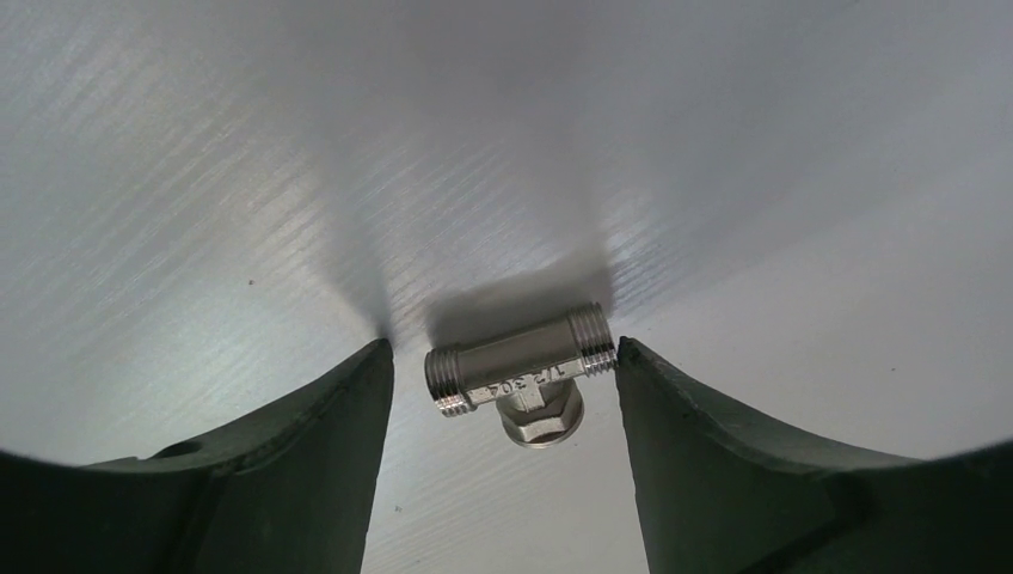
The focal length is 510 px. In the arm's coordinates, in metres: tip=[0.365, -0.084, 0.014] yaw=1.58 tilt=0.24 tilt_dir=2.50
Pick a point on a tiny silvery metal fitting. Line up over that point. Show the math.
Tiny silvery metal fitting: pixel (515, 370)
Spot straight below the gripper: (503, 350)
Offset right in the picture ≈ 0.002 m
Offset up in the picture ≈ 0.001 m
Picture right, in the arm's axes = (cos(yaw), sin(yaw)) = (cos(1.58), sin(1.58)) = (-0.009, 1.000)
Picture up, in the arm's axes = (-sin(yaw), cos(yaw)) = (-1.000, -0.009)
Move = offset right * picture right + offset up * picture up = 0.002 * (-0.009, 1.000) + 0.001 * (-1.000, -0.009) = (-0.001, 0.002) m
Target = tip + move = (0.365, -0.084) + (-0.001, 0.002) = (0.364, -0.082) m
Length of the move = sqrt((-0.001)^2 + 0.002^2) = 0.002 m
Already lined up (within 0.02 m)? 0.002 < 0.02, so yes
